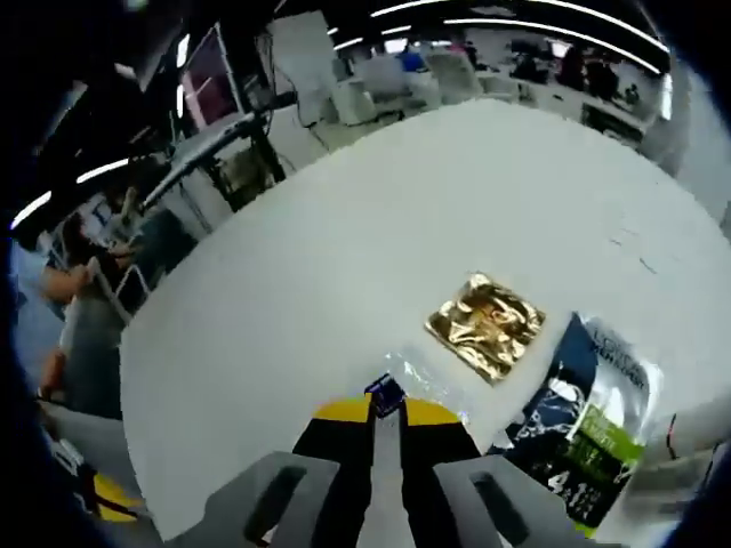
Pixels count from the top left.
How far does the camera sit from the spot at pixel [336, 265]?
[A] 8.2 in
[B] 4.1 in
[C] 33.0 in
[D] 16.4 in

A

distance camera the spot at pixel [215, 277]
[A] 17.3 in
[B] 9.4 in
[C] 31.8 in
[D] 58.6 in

B

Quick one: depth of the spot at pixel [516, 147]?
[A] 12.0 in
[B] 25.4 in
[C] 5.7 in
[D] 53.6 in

A

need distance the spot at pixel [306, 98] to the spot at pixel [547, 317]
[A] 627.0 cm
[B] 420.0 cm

B

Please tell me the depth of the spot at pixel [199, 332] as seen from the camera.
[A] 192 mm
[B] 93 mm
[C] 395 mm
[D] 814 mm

A

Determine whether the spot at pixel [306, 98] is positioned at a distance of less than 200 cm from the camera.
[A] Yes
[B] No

B

